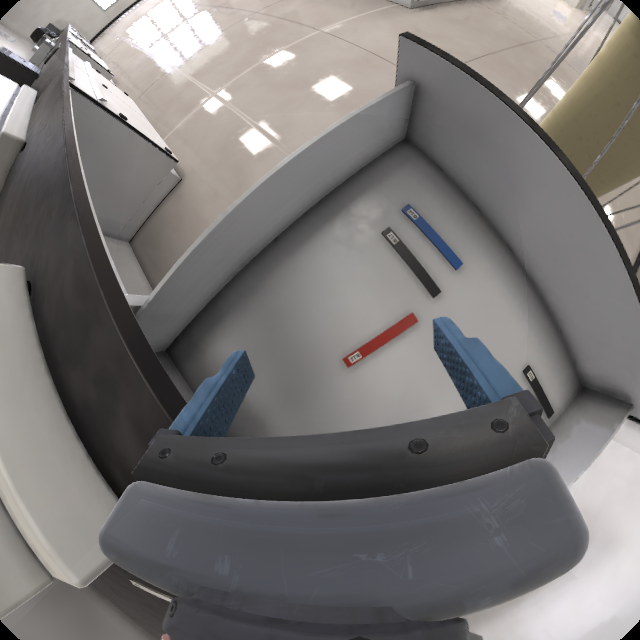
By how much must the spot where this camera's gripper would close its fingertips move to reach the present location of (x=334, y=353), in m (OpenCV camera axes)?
(0.007, 0.023, 0.163)

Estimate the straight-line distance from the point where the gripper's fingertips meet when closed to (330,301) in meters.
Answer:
0.167

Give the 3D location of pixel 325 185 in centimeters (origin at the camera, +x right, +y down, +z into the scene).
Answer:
(0.7, -16.0, 28.7)

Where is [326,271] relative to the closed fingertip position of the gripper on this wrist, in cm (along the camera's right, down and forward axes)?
(-0.3, -7.6, 16.3)

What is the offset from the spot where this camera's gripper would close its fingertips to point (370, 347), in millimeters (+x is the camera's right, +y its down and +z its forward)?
(48, 15, 152)

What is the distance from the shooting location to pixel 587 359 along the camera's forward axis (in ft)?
0.731

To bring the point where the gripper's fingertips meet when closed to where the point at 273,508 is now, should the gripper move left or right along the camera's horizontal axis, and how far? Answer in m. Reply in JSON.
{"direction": "left", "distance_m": 0.020}

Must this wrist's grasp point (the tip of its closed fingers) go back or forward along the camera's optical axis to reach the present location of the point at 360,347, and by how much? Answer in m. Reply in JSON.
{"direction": "forward", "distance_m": 0.154}

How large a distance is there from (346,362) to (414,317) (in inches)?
3.78

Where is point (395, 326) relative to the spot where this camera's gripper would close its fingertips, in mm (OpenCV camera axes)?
(77, -10, 147)

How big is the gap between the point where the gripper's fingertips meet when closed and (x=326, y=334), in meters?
0.164

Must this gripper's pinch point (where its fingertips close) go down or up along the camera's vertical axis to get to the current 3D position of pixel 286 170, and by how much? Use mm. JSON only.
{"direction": "up", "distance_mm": 155}

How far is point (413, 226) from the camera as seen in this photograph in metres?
0.296

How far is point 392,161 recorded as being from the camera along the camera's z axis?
0.297 m

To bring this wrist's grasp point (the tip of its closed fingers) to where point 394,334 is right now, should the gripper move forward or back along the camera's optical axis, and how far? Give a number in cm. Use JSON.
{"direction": "forward", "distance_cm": 14.8}

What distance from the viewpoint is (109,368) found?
146 millimetres

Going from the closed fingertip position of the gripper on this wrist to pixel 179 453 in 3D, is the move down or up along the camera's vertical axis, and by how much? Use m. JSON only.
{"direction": "down", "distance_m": 0.022}

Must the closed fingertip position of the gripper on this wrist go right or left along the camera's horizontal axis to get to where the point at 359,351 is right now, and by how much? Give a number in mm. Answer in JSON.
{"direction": "right", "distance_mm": 35}
